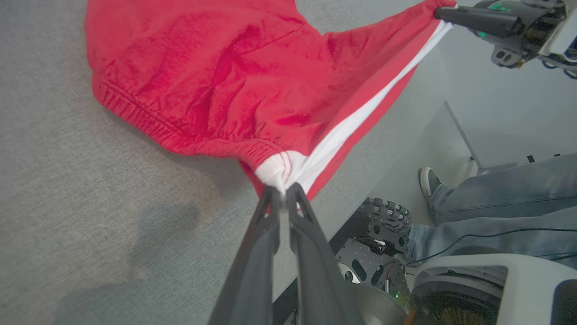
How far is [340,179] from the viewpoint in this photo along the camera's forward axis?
0.282 m

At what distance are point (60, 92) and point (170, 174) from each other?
9.3cm

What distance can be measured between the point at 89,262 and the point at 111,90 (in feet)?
0.386

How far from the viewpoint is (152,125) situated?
6.35 inches

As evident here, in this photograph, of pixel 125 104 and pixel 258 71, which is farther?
pixel 258 71

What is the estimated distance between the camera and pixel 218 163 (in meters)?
0.201

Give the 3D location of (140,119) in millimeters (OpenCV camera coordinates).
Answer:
(-108, -39, 158)

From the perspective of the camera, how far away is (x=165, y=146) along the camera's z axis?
0.168 metres

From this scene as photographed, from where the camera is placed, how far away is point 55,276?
131 millimetres

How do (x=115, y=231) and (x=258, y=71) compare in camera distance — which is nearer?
(x=115, y=231)

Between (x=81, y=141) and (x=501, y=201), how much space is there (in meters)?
0.792

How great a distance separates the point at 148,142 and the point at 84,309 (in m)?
0.122

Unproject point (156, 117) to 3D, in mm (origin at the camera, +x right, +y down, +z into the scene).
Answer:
(-96, -41, 159)

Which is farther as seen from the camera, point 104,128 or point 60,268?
point 104,128

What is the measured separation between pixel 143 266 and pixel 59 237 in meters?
0.055

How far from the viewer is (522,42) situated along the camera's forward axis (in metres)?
0.195

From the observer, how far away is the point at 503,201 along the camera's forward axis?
53.2 centimetres

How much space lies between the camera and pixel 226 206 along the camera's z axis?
201 millimetres

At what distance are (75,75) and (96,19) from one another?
0.044 meters

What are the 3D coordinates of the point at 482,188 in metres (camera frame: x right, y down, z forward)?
(0.529, 0.043, 0.583)

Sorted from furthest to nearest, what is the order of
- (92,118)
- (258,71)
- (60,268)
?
(258,71) → (92,118) → (60,268)

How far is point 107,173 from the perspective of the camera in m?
0.154

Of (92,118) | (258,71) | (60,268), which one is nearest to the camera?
(60,268)
